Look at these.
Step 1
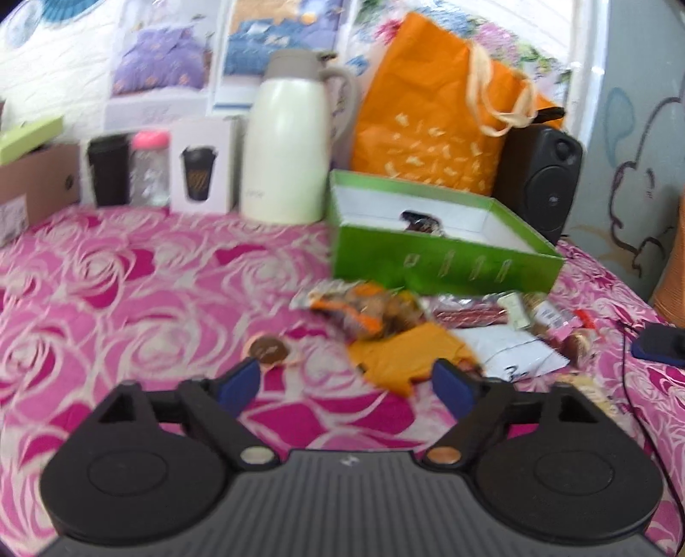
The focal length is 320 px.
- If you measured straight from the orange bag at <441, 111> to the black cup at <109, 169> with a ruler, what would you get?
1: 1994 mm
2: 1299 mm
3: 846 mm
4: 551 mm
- 4
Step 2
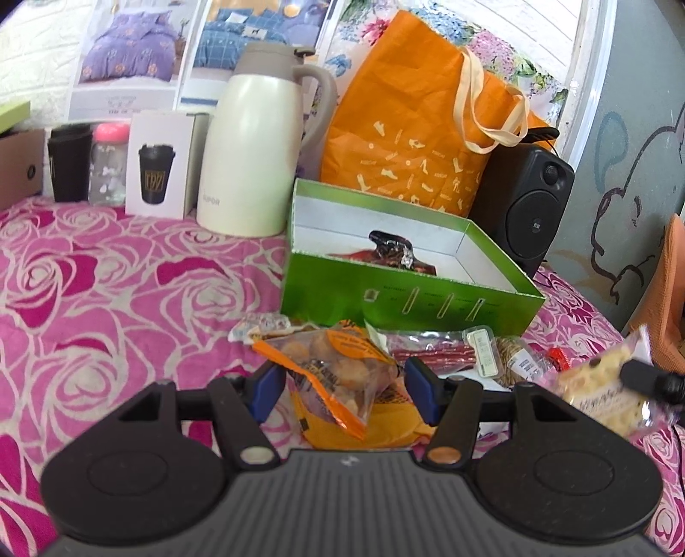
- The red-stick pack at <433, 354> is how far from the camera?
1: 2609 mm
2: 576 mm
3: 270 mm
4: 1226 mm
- 3
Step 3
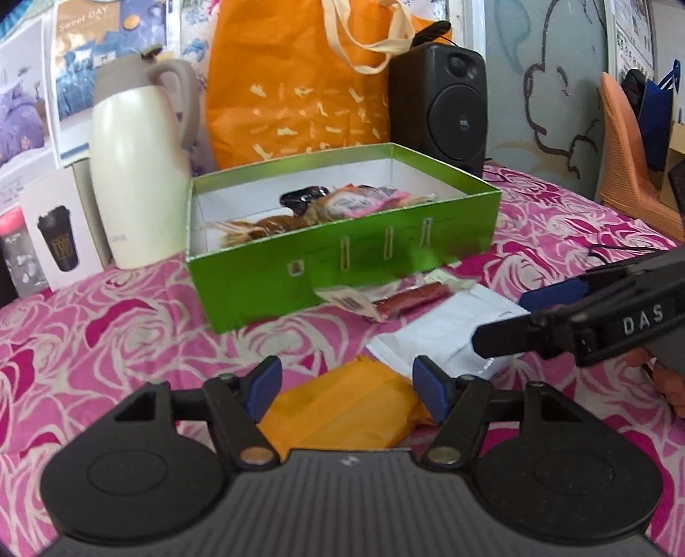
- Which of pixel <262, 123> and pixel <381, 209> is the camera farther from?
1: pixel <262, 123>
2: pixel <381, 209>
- 1
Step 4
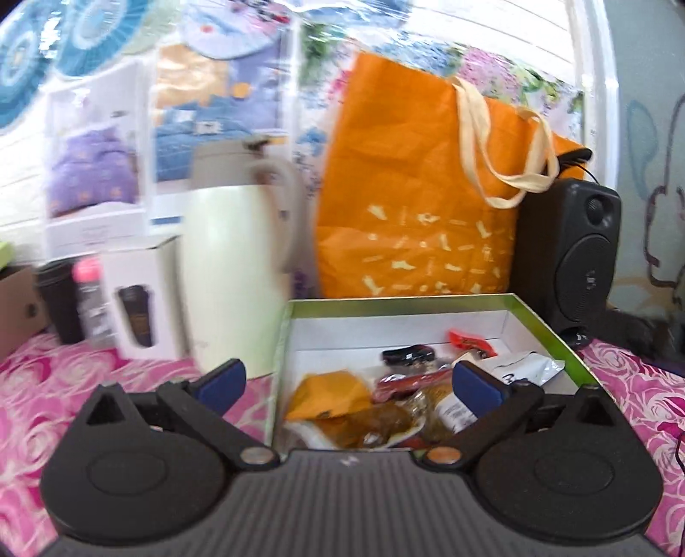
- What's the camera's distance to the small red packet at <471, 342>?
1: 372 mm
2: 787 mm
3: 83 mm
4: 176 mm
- 1
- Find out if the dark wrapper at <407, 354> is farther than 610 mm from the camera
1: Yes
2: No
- 2
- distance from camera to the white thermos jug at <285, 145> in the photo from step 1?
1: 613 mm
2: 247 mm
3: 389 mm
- 3
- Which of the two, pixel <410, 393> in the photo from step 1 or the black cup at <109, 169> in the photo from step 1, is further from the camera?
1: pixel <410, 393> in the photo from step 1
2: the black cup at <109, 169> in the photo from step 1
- 2
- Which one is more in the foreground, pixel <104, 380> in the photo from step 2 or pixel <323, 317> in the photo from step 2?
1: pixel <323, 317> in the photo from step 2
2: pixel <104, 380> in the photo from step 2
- 2
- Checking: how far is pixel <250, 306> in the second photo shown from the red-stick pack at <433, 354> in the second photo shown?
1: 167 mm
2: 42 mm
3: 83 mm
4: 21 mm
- 1
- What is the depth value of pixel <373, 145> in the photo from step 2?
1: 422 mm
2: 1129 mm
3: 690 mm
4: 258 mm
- 1
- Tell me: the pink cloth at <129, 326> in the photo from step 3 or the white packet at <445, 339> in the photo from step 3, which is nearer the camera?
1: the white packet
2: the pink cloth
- 1
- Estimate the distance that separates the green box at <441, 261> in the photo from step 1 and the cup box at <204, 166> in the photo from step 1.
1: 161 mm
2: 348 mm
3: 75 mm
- 2
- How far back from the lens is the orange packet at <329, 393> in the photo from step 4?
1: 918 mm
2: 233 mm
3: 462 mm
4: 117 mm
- 2
